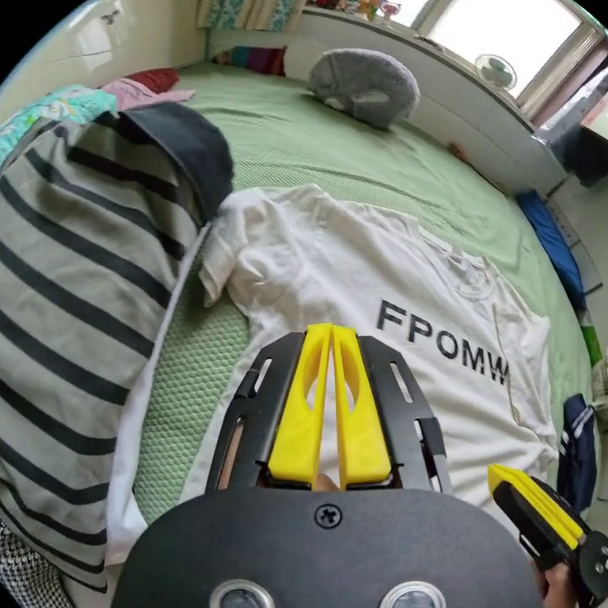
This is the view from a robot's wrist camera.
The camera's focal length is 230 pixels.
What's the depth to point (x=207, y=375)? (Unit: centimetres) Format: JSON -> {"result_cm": 19.6}
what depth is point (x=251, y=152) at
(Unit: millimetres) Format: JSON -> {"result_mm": 386}
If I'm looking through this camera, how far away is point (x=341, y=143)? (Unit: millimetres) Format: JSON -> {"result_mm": 520}
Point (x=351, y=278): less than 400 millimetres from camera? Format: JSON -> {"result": true}
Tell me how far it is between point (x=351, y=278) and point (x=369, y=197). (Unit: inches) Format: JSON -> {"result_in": 8.5}
